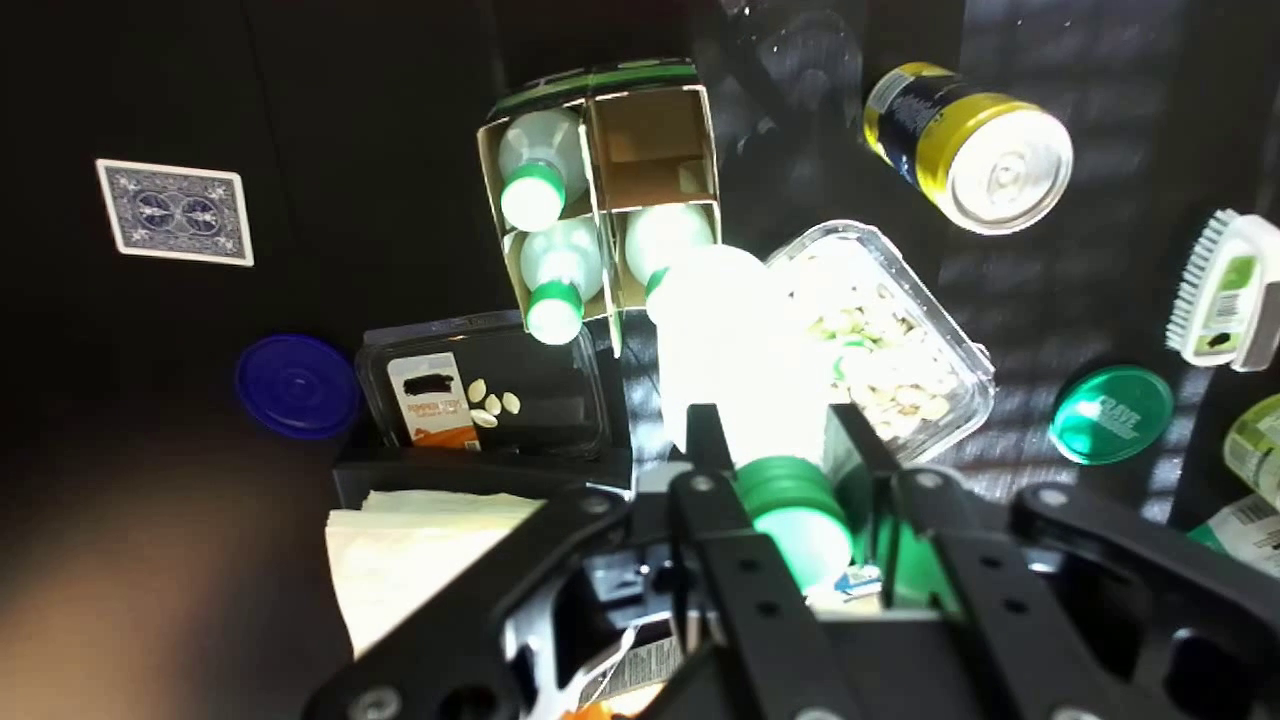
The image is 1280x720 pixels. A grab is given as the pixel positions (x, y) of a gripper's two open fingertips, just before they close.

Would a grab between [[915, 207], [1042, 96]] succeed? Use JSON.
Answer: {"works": true}

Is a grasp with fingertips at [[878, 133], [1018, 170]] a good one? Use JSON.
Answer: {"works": false, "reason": "finger_hits_object"}

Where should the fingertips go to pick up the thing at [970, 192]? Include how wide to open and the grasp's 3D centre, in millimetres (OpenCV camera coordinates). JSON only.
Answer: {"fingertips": [[924, 224], [1038, 80]], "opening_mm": 77, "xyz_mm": [157, -99, 345]}

